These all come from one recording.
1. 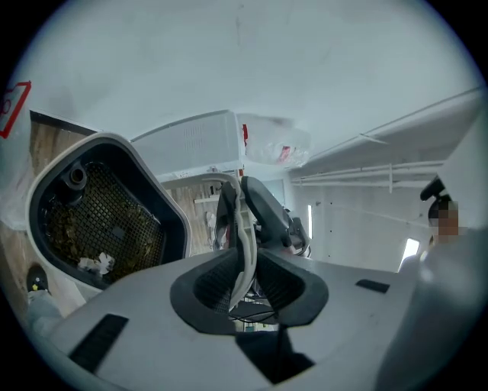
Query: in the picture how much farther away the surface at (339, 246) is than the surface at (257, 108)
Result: 2.21 m.
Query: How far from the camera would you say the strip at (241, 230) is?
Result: 0.11 m.
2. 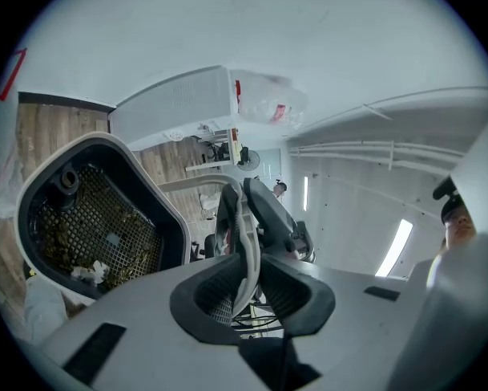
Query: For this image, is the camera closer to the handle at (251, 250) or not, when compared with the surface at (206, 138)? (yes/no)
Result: Yes.
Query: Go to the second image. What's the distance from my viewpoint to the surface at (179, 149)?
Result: 1.42 m.
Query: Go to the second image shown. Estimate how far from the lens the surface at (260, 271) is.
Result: 0.10 m.
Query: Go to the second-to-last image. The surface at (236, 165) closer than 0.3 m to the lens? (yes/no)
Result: No.
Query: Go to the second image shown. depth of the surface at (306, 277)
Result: 0.06 m.
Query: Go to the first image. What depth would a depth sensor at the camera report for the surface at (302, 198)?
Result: 3.84 m.
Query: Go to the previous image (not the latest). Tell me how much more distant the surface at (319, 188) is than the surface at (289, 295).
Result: 3.10 m.
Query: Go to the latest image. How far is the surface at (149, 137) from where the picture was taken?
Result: 0.55 m.
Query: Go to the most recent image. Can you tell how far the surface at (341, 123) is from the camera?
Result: 1.43 m.
